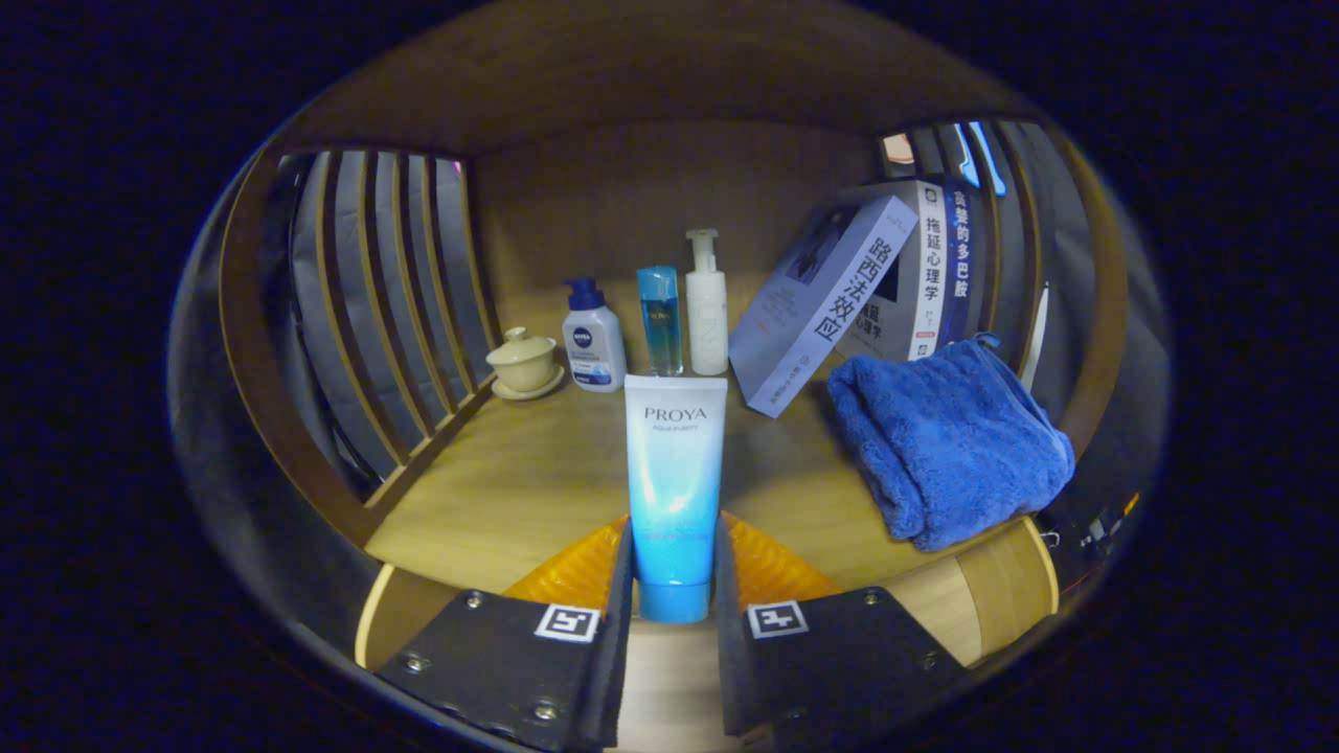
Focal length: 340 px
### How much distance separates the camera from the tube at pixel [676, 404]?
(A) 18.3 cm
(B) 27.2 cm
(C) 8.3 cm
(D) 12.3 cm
(D)

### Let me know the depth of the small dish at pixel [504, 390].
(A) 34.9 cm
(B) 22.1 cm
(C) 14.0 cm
(A)

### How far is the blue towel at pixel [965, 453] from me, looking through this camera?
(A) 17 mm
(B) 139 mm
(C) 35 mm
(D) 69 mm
(B)

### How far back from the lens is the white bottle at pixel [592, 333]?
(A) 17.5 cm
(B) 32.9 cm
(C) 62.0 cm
(B)

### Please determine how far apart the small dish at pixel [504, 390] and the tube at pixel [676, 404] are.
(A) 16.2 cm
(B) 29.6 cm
(B)

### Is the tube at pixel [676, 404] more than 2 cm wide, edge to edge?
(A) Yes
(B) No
(A)

